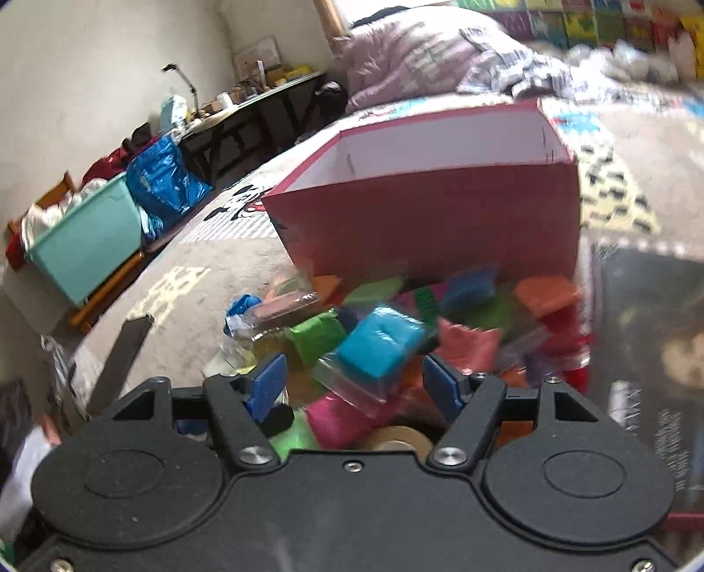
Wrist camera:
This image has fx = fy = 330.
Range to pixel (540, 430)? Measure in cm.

5.9cm

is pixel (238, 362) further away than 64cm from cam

no

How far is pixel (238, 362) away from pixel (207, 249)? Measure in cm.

33.8cm

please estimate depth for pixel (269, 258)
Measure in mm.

419mm

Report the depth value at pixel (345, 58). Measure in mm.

1180mm

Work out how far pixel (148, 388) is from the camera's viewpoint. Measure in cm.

7.6cm

